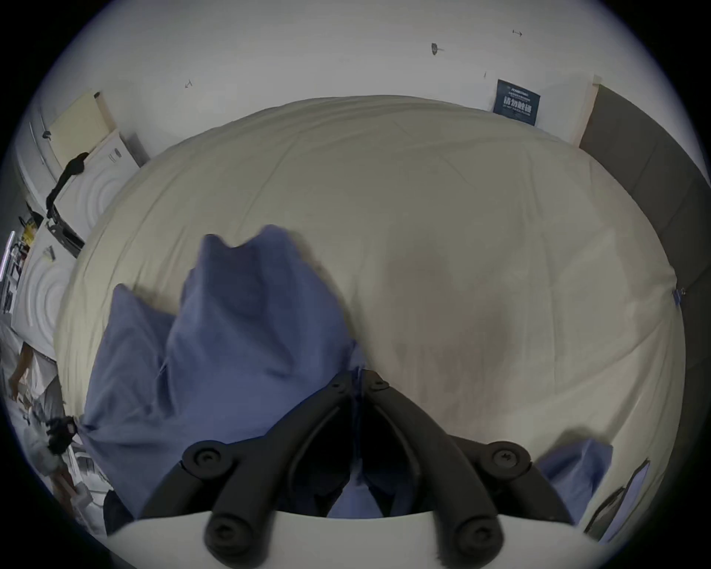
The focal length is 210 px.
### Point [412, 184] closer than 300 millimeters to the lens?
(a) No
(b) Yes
b

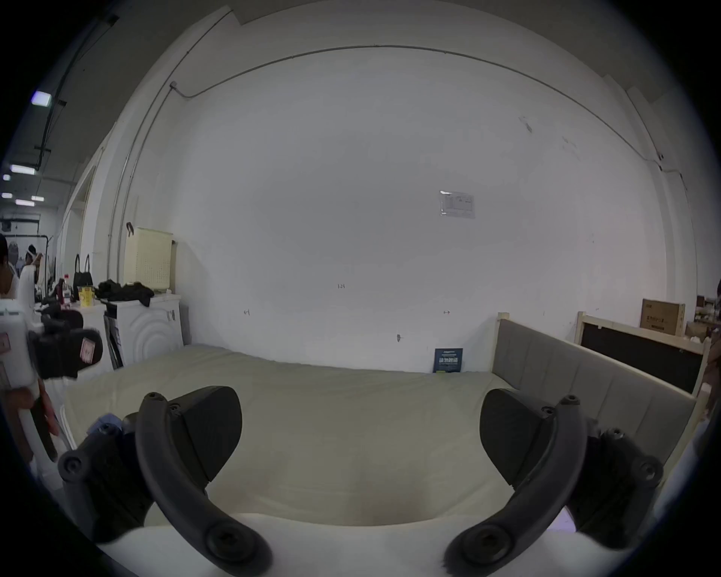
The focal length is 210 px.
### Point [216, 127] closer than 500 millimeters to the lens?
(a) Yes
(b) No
b

